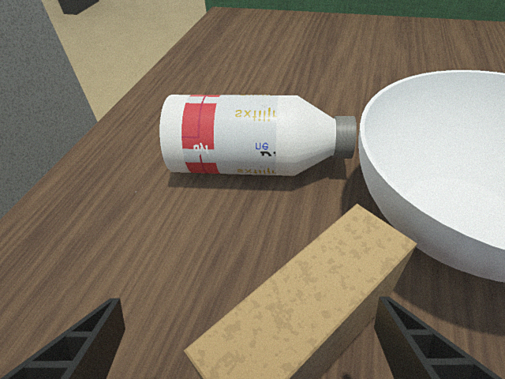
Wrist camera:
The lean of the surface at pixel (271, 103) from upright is 87°.
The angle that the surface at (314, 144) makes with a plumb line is 20°.
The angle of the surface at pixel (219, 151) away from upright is 15°.
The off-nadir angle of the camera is 43°.
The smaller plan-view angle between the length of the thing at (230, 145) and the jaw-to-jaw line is 6°.
